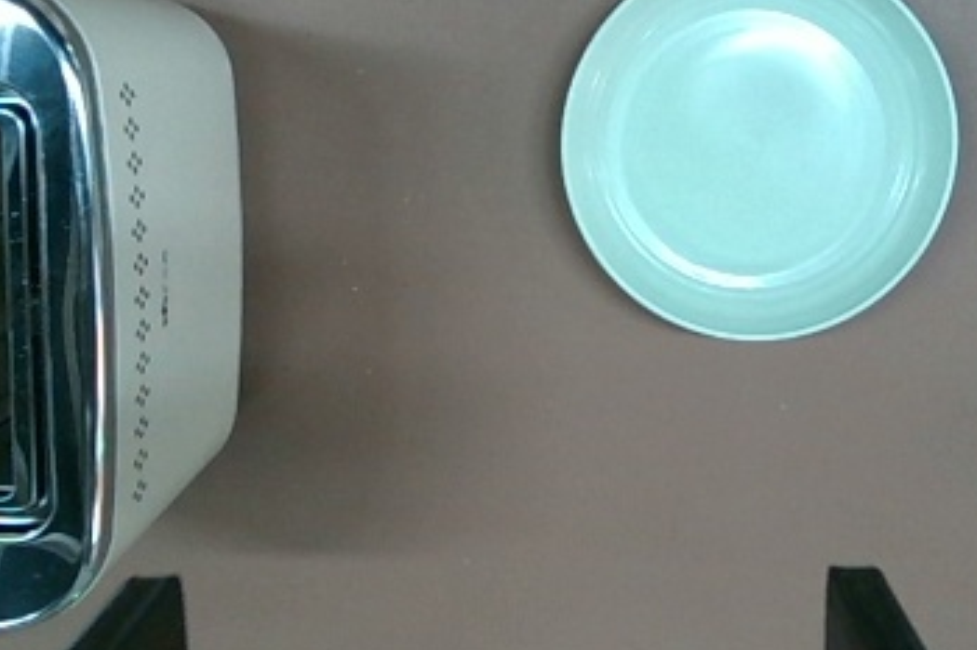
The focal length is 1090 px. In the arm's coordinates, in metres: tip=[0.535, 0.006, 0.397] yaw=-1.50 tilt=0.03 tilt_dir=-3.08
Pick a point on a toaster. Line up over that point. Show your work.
Toaster: at (163, 260)
Spot straight below the gripper: (562, 215)
Gap right in the image: about -0.160 m
Gap up in the image: about 0.002 m
Image right, in the arm's axes = (cos(yaw), sin(yaw)) = (cos(-1.50), sin(-1.50)) = (0.071, -0.997)
Image up, in the arm's axes = (-sin(yaw), cos(yaw)) = (0.997, 0.071)
Move = gap right * image right + gap up * image up = -0.160 * (0.071, -0.997) + 0.002 * (0.997, 0.071) = (-0.009, 0.160) m
Target = tip + move = (0.535, 0.006) + (-0.009, 0.160) = (0.526, 0.166) m
Distance to move = sqrt((-0.009)^2 + 0.160^2) = 0.160 m
Lined up to begin with (within 0.02 m)? 0.160 >= 0.02, so no
